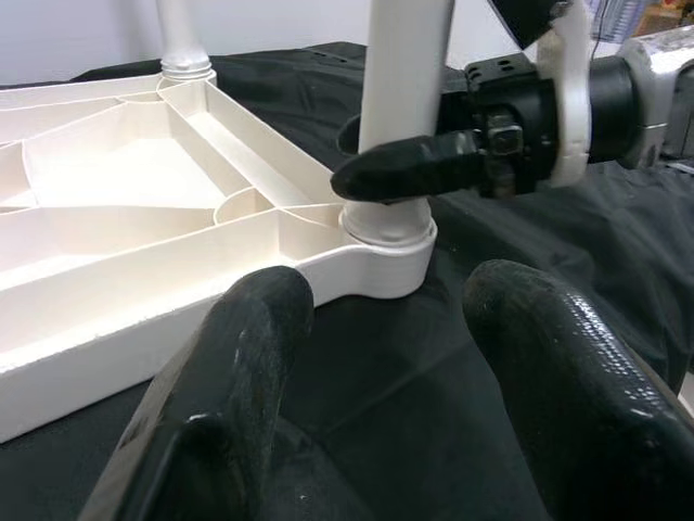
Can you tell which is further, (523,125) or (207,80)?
(207,80)

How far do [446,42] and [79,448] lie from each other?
0.699 feet

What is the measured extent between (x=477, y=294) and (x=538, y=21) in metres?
0.131

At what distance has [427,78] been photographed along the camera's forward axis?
0.624 ft

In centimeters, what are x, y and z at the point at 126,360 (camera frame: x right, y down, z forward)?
(-8.6, 3.9, 17.0)

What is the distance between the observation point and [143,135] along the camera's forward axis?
0.379 metres

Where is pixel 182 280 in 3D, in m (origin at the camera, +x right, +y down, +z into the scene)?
(-0.081, 0.010, 0.214)

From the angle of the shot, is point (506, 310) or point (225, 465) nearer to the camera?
point (225, 465)

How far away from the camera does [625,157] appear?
0.665 ft

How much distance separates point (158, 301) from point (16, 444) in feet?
0.246

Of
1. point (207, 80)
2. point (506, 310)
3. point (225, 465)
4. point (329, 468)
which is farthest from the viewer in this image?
point (207, 80)

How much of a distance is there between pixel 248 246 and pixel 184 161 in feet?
0.510

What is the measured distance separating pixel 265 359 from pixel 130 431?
20 mm

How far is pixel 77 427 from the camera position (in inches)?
6.40

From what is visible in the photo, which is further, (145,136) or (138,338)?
(145,136)

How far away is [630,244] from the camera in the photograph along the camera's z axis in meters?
0.278

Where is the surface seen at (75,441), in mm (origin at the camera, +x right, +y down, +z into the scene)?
(-98, 65, 158)

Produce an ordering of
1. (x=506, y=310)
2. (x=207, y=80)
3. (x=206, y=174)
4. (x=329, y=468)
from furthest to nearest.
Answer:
(x=207, y=80)
(x=206, y=174)
(x=329, y=468)
(x=506, y=310)

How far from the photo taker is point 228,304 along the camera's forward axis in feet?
0.249

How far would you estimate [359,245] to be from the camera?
0.724ft

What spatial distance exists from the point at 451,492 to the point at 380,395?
1.83 inches

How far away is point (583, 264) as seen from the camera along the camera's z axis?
0.892 ft

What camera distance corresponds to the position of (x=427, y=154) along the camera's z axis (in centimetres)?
18.6
